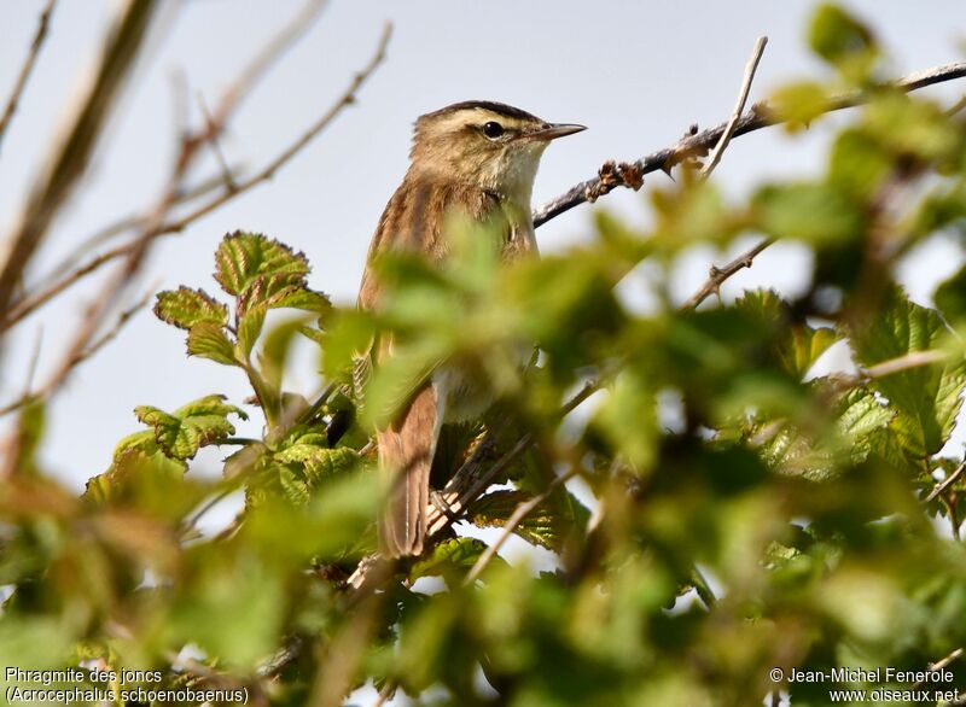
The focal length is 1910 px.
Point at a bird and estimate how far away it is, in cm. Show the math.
Location: (415, 220)
Edges: (387, 556), (484, 100)
Apparent size = √((484 − 387)² + (556 − 100)²) = 466 px
Physical size ≈ 10.6 cm
Depth = focal length × physical size ÷ apparent size = 1910 × 10.6 ÷ 466 = 43.4 cm
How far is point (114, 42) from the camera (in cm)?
18.4
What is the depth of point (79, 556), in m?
0.191
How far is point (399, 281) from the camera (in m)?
0.187
